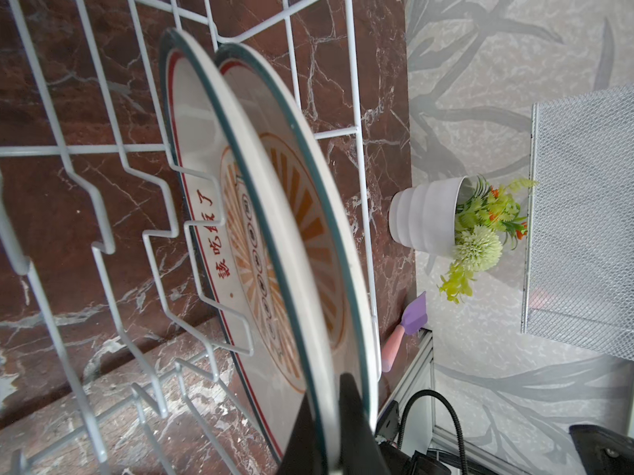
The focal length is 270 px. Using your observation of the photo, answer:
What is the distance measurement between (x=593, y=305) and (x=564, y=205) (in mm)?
166

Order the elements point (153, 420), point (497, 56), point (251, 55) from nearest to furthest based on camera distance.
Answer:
point (251, 55) → point (153, 420) → point (497, 56)

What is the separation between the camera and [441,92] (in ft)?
1.721

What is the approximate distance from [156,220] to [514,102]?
0.573 metres

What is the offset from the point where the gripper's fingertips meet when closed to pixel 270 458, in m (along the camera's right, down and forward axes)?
(-0.056, 0.180, 0.208)

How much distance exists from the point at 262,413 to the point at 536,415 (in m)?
0.698

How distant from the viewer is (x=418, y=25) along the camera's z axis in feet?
1.709

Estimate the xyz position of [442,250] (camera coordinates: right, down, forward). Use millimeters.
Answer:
(194, 19, 400)

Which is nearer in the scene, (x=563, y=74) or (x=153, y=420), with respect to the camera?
(x=153, y=420)

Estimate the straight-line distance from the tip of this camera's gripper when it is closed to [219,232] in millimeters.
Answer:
115

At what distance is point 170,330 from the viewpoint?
8.55 inches

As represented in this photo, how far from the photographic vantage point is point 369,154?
0.409m

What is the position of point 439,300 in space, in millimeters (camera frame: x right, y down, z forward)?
(302, 144, 640)

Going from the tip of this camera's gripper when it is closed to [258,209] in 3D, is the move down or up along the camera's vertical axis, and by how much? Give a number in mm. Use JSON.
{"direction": "up", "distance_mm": 56}

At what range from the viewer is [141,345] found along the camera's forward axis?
203 millimetres

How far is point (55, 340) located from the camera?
17.0 cm

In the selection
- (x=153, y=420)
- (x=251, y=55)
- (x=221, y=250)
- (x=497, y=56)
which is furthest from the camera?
(x=497, y=56)

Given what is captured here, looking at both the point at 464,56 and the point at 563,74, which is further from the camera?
the point at 464,56

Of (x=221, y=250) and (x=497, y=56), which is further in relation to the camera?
(x=497, y=56)

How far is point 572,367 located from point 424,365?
0.286m

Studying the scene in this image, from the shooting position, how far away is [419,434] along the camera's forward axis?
638mm

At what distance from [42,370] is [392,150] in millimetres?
472

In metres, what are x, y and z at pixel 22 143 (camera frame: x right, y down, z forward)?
(-0.159, -0.048, 0.155)

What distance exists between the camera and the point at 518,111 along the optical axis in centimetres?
45.2

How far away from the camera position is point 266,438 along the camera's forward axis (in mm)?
171

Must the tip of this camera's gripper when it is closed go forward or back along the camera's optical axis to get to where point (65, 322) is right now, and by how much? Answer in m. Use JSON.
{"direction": "forward", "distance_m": 0.079}

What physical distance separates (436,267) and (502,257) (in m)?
0.138
